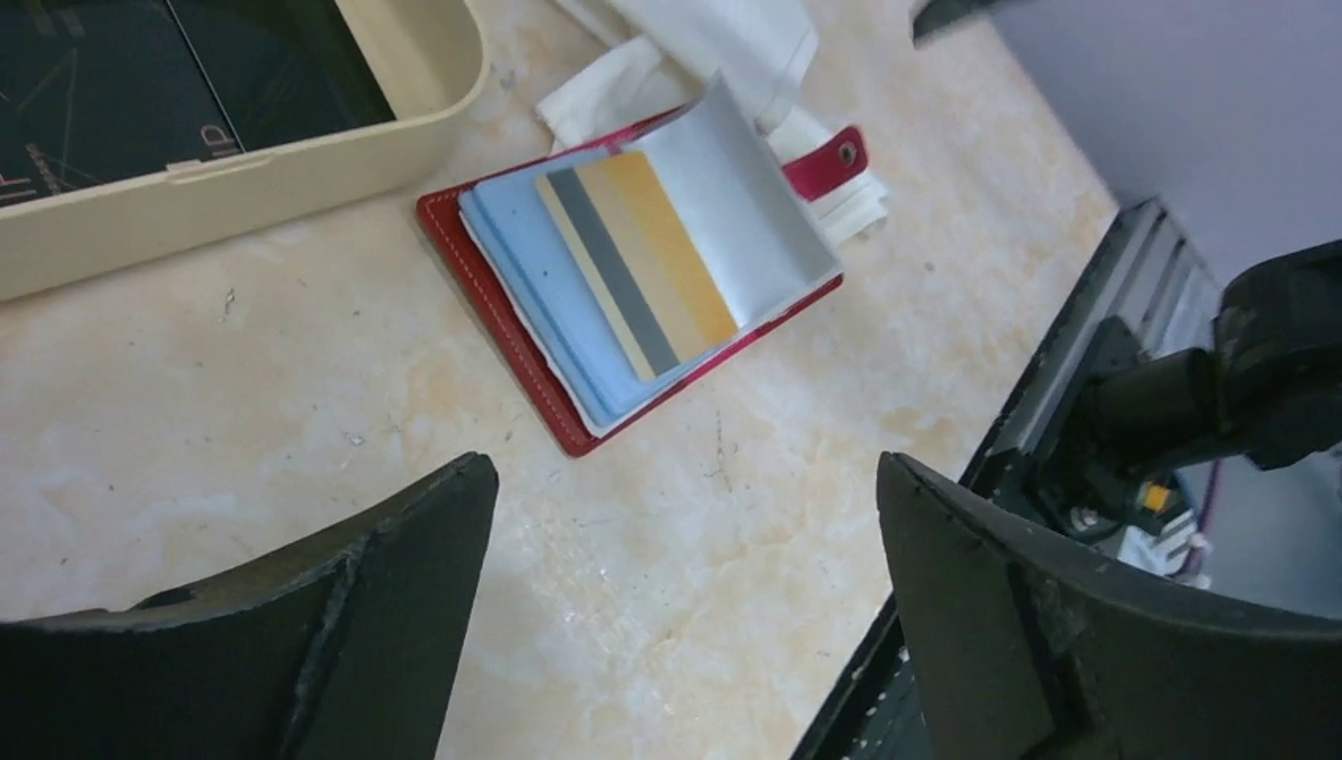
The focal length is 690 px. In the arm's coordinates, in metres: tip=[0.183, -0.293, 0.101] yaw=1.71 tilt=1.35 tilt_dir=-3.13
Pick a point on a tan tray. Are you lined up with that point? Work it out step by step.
Tan tray: at (105, 228)
Spot straight below the gripper: (546, 544)
Error right in the image ≈ -0.126 m
Error up in the image ≈ 0.053 m
Image right, in the arm's axes = (cos(yaw), sin(yaw)) = (cos(1.71), sin(1.71)) = (-0.139, 0.990)
Image up, in the arm's axes = (-sin(yaw), cos(yaw)) = (-0.990, -0.139)
Move = error right × image right + error up × image up = -0.126 × (-0.139, 0.990) + 0.053 × (-0.990, -0.139) = (-0.035, -0.132) m
New position = tip + move = (0.183, -0.293) + (-0.035, -0.132) = (0.148, -0.425) m
Distance to move = √((-0.035)² + (-0.132)²) = 0.137 m
Lined up (within 0.02 m)? 0.137 ≥ 0.02, so no
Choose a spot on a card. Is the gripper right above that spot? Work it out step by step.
Card: at (613, 212)
Spot straight below the gripper: (546, 544)
Error right in the image ≈ 0.008 m
Error up in the image ≈ 0.123 m
Image right, in the arm's axes = (cos(yaw), sin(yaw)) = (cos(1.71), sin(1.71)) = (-0.139, 0.990)
Image up, in the arm's axes = (-sin(yaw), cos(yaw)) = (-0.990, -0.139)
Move = error right × image right + error up × image up = 0.008 × (-0.139, 0.990) + 0.123 × (-0.990, -0.139) = (-0.123, -0.009) m
New position = tip + move = (0.183, -0.293) + (-0.123, -0.009) = (0.060, -0.302) m
Distance to move = √((-0.123)² + (-0.009)²) = 0.123 m
Lined up (within 0.02 m)? 0.123 ≥ 0.02, so no
